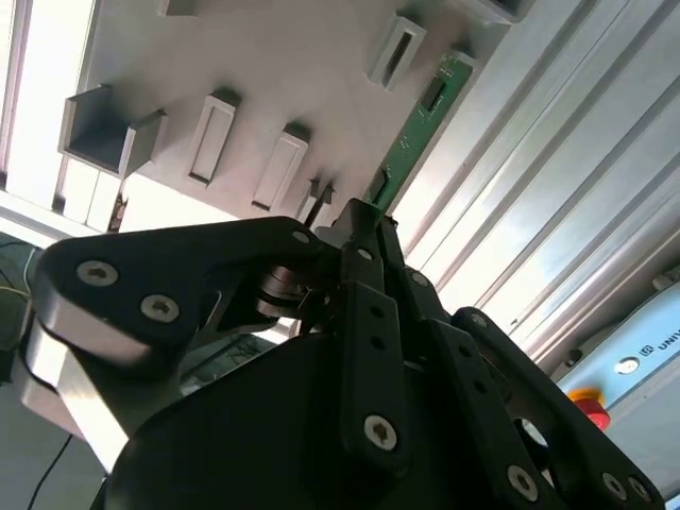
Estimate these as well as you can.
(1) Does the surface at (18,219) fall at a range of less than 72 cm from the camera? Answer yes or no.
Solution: Yes
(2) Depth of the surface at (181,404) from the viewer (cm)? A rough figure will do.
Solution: Roughly 6 cm from the viewpoint.
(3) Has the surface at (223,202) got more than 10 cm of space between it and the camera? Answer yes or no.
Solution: Yes
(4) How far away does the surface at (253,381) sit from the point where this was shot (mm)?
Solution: Approximately 73 mm.
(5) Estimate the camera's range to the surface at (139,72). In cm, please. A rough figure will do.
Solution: Close to 25 cm.
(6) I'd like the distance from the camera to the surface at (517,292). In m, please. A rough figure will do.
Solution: Estimated at 0.33 m.
